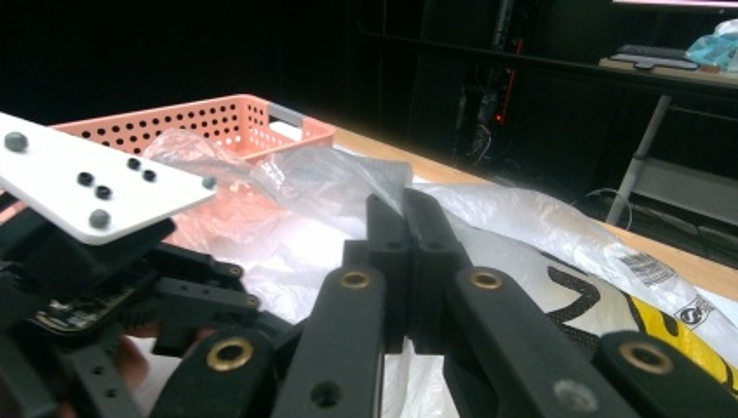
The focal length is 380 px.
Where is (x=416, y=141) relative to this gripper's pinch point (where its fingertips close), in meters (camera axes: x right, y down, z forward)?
(0.206, -0.301, 1.558)

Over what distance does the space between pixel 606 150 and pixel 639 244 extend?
1.332m

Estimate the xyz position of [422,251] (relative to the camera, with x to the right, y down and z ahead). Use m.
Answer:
(0.011, 0.009, 0.079)

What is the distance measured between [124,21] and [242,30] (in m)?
0.344

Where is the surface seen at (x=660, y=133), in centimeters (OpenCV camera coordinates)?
(104.6, -27.1, 134.3)

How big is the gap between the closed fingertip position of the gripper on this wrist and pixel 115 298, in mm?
119

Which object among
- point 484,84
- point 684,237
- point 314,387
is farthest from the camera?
point 484,84

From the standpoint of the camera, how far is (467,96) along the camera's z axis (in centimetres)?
182.6

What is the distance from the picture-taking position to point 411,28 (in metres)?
1.479

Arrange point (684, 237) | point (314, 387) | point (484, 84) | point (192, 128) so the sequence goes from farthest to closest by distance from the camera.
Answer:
point (484, 84)
point (684, 237)
point (192, 128)
point (314, 387)

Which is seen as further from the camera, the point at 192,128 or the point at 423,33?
the point at 423,33

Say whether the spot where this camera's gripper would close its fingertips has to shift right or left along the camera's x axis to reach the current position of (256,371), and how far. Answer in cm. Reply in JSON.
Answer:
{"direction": "left", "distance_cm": 2.5}

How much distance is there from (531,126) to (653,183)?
591 mm

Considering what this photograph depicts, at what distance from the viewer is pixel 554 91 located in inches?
66.51

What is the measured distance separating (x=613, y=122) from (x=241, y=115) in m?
1.508

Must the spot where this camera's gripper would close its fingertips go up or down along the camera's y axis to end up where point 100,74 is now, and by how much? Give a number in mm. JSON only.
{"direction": "up", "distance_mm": 328}

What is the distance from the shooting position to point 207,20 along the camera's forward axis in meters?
1.075

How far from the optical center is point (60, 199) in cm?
11.8

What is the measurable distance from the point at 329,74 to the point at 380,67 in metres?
0.213

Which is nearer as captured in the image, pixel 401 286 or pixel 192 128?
pixel 401 286

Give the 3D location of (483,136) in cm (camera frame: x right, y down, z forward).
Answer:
(58.5, -36.8, 192.9)

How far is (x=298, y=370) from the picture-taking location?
0.170 ft

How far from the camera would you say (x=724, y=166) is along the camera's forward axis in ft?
4.116

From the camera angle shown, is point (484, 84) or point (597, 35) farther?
point (484, 84)

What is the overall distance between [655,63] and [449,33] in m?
0.800

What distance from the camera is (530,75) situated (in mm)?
1782

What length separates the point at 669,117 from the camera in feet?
4.300
